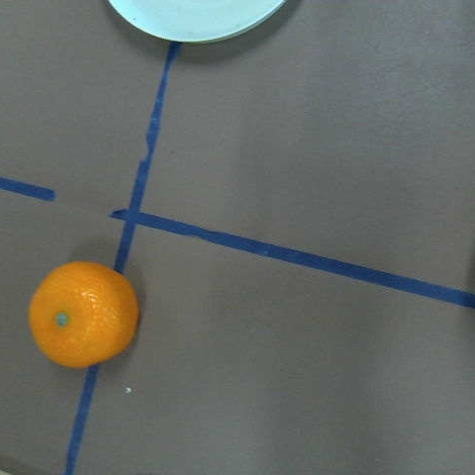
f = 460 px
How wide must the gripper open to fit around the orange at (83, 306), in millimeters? 74 mm
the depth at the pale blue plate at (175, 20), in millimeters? 360 mm
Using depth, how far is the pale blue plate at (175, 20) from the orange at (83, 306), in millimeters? 229 mm
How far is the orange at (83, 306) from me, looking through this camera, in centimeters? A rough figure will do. 31 cm
